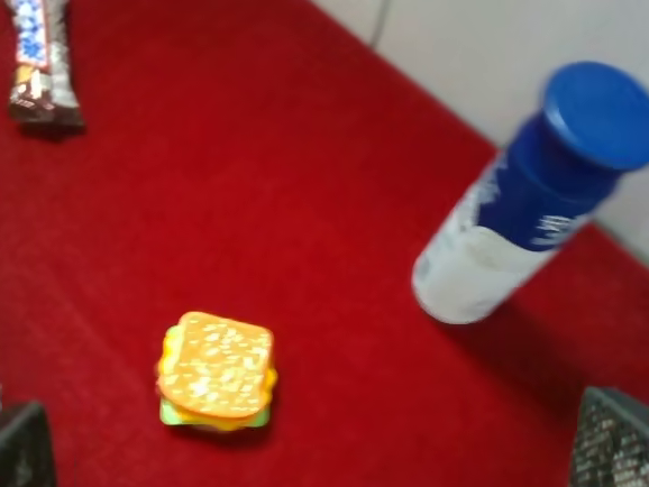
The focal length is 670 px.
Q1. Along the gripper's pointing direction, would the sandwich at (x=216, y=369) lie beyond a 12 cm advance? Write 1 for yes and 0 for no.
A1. 1

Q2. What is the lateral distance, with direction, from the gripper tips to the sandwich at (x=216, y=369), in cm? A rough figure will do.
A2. 4 left

